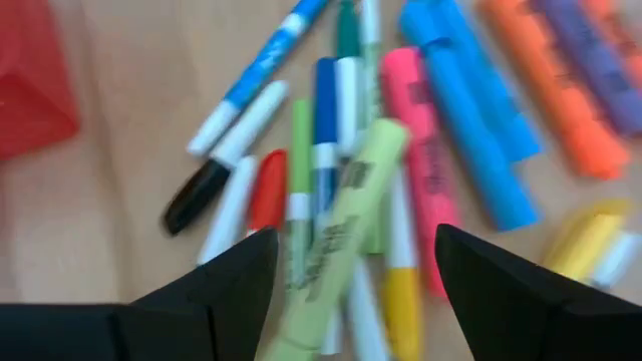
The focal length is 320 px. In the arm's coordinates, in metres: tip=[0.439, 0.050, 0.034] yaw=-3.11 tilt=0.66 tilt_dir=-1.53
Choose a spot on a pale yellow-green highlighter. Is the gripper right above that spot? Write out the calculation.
Pale yellow-green highlighter: at (336, 246)
Going straight down, the gripper lands at: (350, 242)
Offset right in the image ≈ -0.005 m
Offset up in the image ≈ -0.001 m
Image right, in the arm's axes = (cos(yaw), sin(yaw)) = (cos(-3.11), sin(-3.11)) = (-1.000, -0.032)
Image up, in the arm's axes = (-sin(yaw), cos(yaw)) = (0.032, -1.000)
Move = offset right · image right + offset up · image up = -0.005 · (-1.000, -0.032) + (-0.001) · (0.032, -1.000) = (0.005, 0.001) m
New position = tip + move = (0.439, 0.050) + (0.005, 0.001) = (0.444, 0.051) m
Length of the move = √(0.005² + 0.001²) = 0.005 m
Lined up (within 0.02 m)? 0.005 < 0.02, so yes
